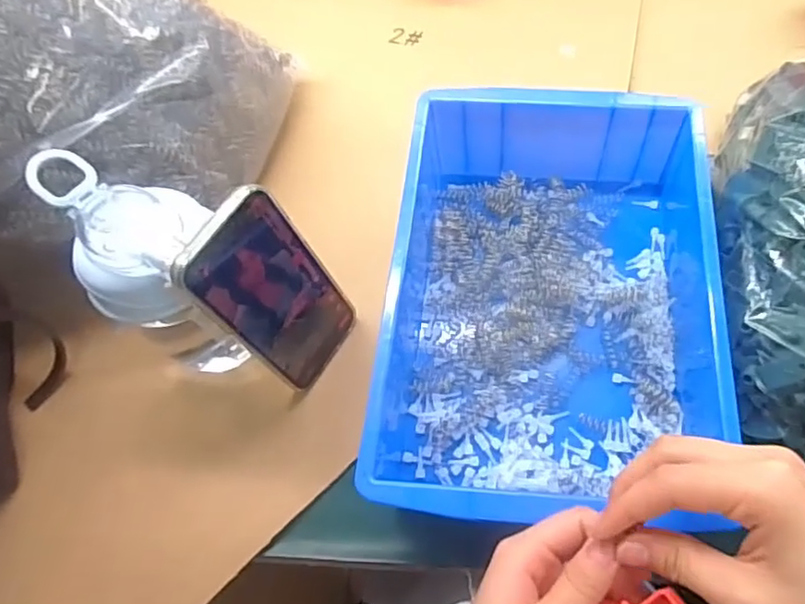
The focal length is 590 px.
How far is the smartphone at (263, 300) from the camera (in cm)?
37.8
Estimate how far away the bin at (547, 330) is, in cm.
40.1
